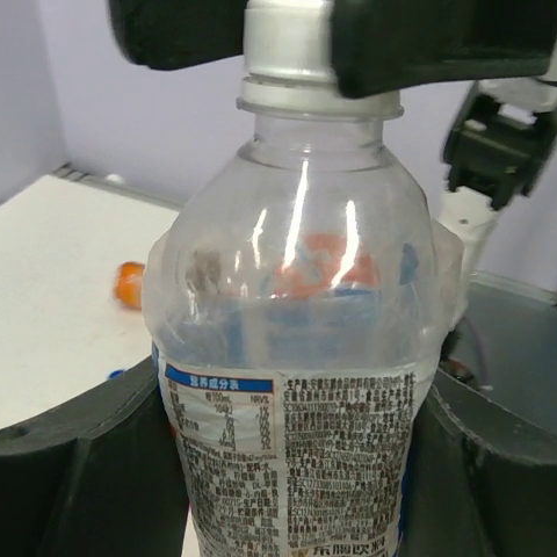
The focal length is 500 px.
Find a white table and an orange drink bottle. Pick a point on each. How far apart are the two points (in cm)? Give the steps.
White table: pixel (1, 291), depth ≈ 75.6 cm
Orange drink bottle: pixel (128, 282), depth ≈ 72.8 cm
Offset in the image plane ≈ 20.5 cm
Depth offset = 75.6 − 72.8 = 2.8 cm
Total distance = √(offset in the image plane² + depth offset²) = √(20.5² + 2.8²) = 20.7 cm
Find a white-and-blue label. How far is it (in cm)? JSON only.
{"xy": [293, 458], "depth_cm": 9.4}
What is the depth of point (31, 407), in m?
0.621
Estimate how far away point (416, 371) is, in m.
0.092
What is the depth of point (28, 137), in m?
0.934
